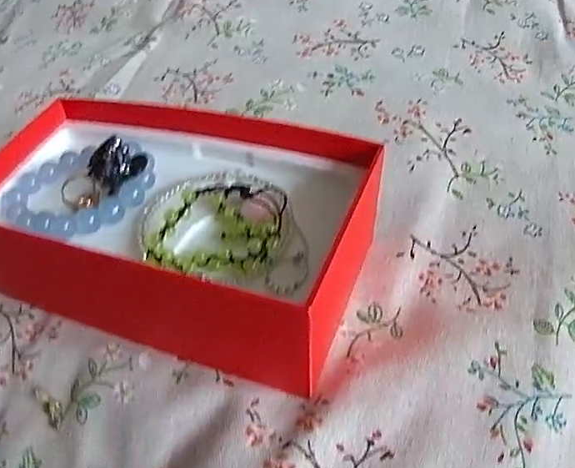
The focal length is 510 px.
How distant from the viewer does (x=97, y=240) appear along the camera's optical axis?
20.7 centimetres

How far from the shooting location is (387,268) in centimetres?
23.3

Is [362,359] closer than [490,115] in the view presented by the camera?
Yes

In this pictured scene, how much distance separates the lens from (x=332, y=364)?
200 millimetres

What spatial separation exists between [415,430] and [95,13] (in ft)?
1.462

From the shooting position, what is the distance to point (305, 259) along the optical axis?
0.192m

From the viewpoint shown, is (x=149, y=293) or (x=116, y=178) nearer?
(x=149, y=293)

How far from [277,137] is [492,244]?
0.116 m

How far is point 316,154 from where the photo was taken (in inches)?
8.81

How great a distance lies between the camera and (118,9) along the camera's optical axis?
0.424m

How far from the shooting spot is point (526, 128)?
293 mm

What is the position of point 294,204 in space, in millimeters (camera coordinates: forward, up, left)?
(213, 12, -3)

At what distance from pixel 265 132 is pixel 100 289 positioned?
9.7 centimetres

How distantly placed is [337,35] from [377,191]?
196mm

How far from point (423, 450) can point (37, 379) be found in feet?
0.546

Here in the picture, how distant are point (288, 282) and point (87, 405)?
9.8 centimetres

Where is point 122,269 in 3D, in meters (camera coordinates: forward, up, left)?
(0.173, -0.011, 0.057)

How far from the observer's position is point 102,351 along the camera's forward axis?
209 millimetres

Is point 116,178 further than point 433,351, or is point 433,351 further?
point 116,178

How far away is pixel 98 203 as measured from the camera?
217mm

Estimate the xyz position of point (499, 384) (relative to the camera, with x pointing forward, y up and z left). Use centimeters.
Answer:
(18.4, -5.7, -8.3)

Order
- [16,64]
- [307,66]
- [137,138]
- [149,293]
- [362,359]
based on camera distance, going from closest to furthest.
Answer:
[149,293]
[362,359]
[137,138]
[307,66]
[16,64]

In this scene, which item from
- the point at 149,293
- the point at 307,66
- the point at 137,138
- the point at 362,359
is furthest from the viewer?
the point at 307,66
